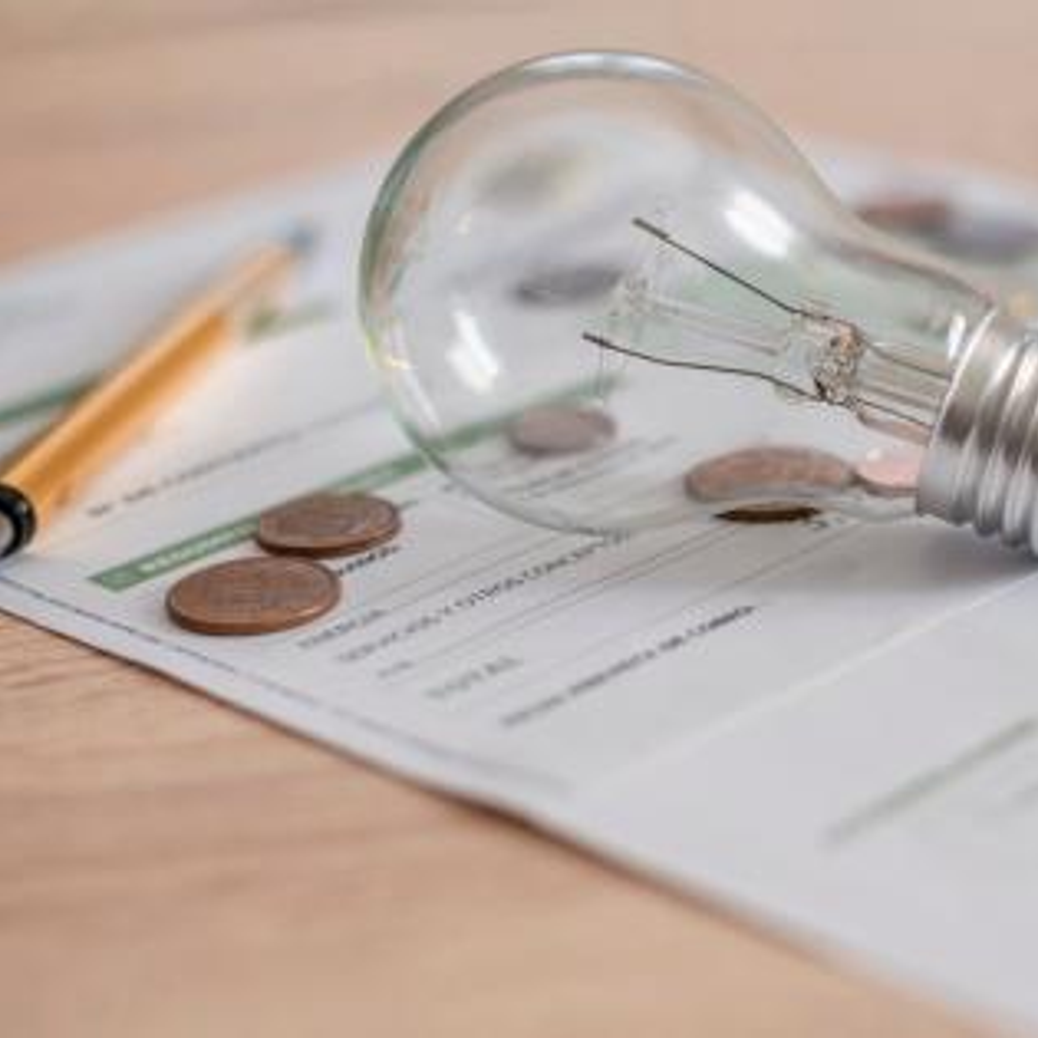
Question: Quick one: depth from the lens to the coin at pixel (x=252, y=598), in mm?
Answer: 436

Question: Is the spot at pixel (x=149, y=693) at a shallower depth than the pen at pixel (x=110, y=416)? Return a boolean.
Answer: True

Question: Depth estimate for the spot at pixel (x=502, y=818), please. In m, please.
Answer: 0.393

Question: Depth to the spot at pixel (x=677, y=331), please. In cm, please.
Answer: 45.9

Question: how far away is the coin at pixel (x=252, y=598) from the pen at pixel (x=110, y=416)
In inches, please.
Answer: 2.4

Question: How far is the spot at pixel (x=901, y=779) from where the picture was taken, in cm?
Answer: 39.4

